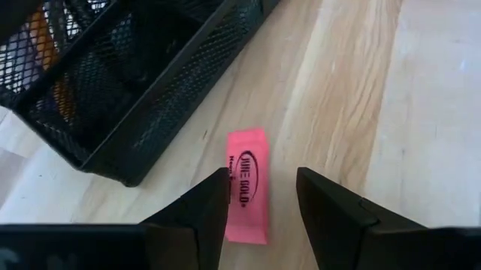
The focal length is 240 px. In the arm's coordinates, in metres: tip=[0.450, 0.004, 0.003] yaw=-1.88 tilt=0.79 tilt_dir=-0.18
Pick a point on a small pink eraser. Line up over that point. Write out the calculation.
Small pink eraser: at (248, 184)
Going straight down, the gripper lands at: (264, 179)
Gap right in the picture ≈ -0.007 m
Gap up in the picture ≈ -0.002 m
Picture right, in the arm's axes = (cos(yaw), sin(yaw)) = (cos(-1.88), sin(-1.88)) = (-0.304, -0.953)
Picture up, in the arm's axes = (-sin(yaw), cos(yaw)) = (0.953, -0.304)
Move = gap right × picture right + gap up × picture up = -0.007 × (-0.304, -0.953) + (-0.002) × (0.953, -0.304) = (0.000, 0.007) m
New position = tip + move = (0.450, 0.004) + (0.000, 0.007) = (0.450, 0.011) m
Distance to move = √(0.000² + 0.007²) = 0.007 m
Lined up before moving (within 0.02 m)? 0.007 < 0.02, so yes
